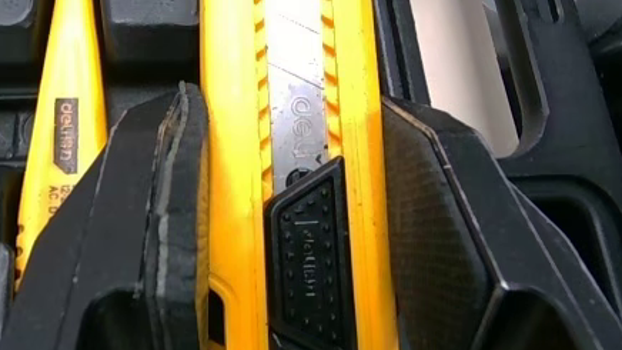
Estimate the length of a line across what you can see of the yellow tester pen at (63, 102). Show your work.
Physical span ~ 1.3 cm
Edges: (38, 98), (103, 109)
Span in the image = sqrt((103 - 38)**2 + (109 - 98)**2) = 66 px
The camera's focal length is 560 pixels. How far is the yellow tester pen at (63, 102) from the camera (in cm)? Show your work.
Depth = focal length * physical span / span in the image = 560 * 1.3 / 66 = 11.0 cm
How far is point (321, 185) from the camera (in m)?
0.09
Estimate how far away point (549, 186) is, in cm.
11.5
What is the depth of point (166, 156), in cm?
7.2
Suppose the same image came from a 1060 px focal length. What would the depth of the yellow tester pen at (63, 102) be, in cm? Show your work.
Depth = focal length * physical span / span in the image = 1060 * 1.3 / 66 = 20.9 cm
